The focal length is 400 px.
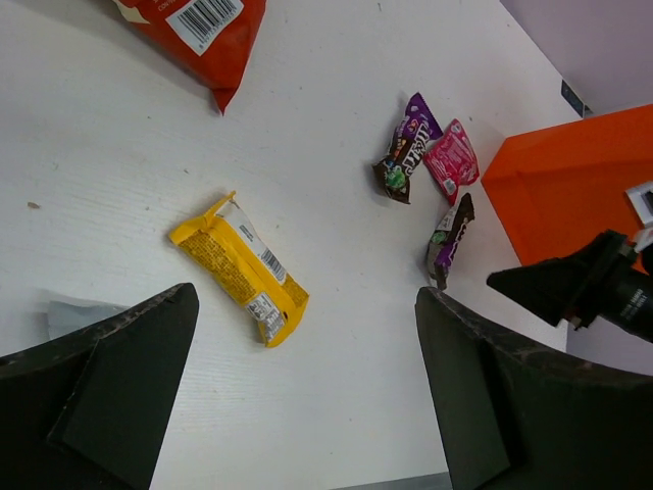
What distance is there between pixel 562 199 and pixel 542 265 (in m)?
0.197

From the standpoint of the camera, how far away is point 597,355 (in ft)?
2.470

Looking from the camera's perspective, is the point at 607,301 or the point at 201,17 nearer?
the point at 201,17

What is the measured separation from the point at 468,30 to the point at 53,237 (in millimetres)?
582

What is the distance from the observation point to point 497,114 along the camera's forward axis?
61.3 centimetres

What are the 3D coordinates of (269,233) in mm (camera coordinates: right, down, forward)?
(-45, -14, 367)

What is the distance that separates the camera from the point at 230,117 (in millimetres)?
344

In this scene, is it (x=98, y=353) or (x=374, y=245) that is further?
(x=374, y=245)

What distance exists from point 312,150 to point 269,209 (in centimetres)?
7.8

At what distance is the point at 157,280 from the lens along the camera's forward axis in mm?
306

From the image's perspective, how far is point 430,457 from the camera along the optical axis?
50.2 centimetres

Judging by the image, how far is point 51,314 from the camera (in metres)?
0.250

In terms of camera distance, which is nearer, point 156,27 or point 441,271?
point 156,27

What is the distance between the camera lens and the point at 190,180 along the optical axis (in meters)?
0.322

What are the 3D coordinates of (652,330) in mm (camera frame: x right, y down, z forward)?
(308, 75, 366)

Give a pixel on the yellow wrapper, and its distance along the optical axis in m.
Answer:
[243,271], 0.322 m

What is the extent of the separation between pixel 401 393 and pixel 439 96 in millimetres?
379

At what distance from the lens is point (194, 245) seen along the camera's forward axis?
1.012 ft
